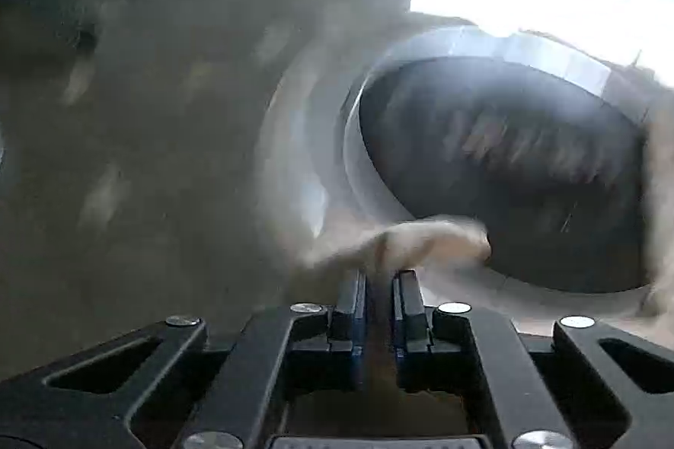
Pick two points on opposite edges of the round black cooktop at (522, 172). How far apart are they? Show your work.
True span ≈ 17.9 cm
Endpoints: (359, 111), (642, 217)
Apparent span = √((642 − 359)² + (217 − 111)²) = 302 px
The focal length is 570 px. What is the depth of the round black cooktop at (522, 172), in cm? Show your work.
Distance from the camera = focal length × true span / apparent span = 570 × 17.9 / 302 = 33.8 cm
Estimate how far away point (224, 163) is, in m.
0.278
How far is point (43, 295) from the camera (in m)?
0.202
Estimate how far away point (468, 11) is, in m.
0.446
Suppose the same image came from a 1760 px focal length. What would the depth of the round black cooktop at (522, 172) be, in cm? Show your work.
Distance from the camera = focal length × true span / apparent span = 1760 × 17.9 / 302 = 104.3 cm
